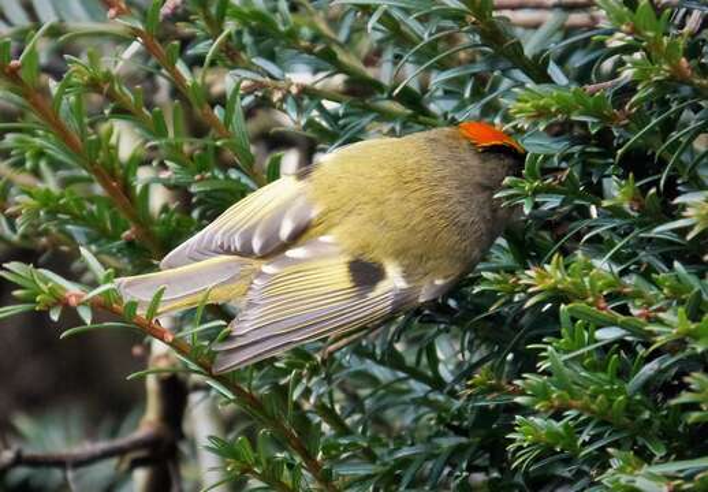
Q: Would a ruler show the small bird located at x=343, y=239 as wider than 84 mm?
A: no
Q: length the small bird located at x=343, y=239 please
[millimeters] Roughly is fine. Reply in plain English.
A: About 89 mm, I think.
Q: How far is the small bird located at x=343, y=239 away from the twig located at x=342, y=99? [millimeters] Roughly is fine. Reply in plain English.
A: It's about 36 mm.
